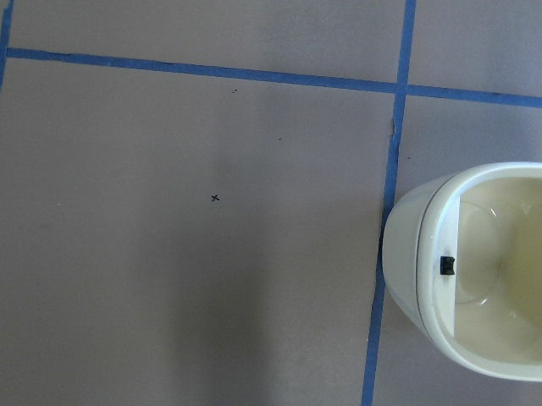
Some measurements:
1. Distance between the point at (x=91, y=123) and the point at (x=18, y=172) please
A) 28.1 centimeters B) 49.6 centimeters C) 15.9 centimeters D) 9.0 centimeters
D) 9.0 centimeters
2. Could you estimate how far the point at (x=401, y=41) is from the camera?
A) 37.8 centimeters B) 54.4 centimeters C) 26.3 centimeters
A) 37.8 centimeters
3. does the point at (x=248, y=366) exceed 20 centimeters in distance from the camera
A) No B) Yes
B) Yes
